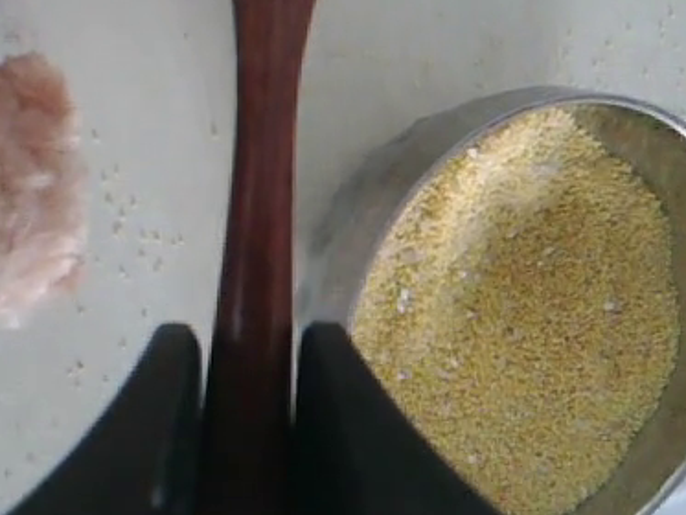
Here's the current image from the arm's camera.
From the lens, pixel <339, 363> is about 4 in away.
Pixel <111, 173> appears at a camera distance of 10 in.
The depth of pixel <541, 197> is 11 in.
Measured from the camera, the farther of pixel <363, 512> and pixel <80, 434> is pixel <80, 434>.
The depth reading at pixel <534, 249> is 11 in.
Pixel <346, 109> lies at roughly 11 in from the camera.
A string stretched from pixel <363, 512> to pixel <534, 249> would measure 9 in.
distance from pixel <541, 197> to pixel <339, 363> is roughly 7 in
